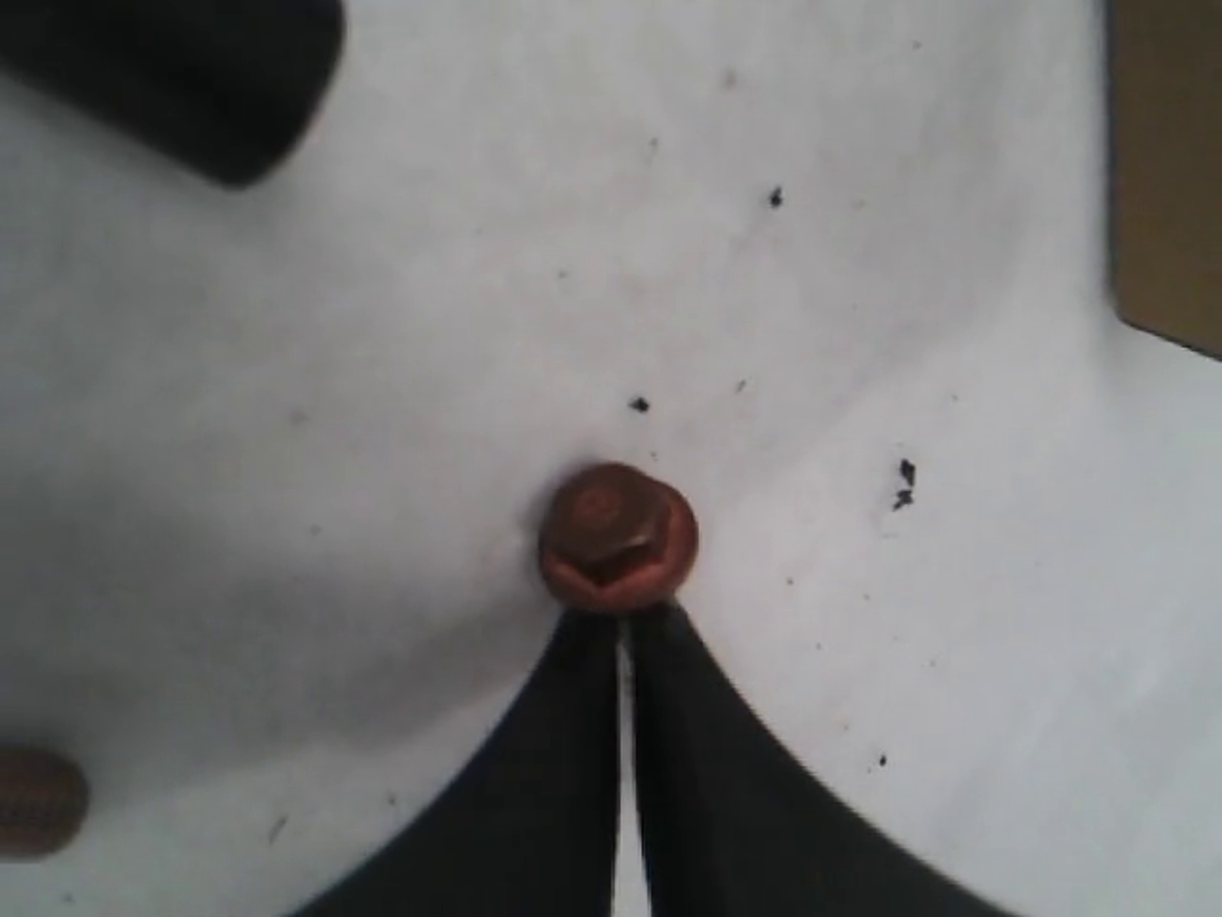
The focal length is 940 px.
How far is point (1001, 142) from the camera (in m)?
0.141
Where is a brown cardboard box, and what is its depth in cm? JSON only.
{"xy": [1165, 39], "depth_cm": 13.7}
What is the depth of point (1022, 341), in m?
0.170
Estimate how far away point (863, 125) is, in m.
0.122
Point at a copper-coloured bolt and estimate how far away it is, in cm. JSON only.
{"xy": [621, 535], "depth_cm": 11.2}
